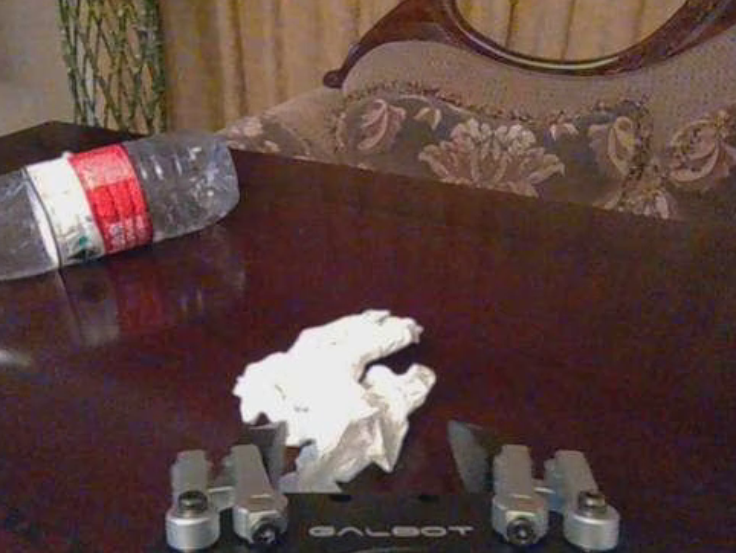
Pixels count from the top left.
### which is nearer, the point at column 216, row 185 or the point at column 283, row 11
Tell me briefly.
The nearer one is the point at column 216, row 185.

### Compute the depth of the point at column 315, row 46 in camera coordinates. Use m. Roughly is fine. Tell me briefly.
That's 2.3 m.

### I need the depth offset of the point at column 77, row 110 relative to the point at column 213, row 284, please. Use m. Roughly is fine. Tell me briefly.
Looks like 1.6 m.

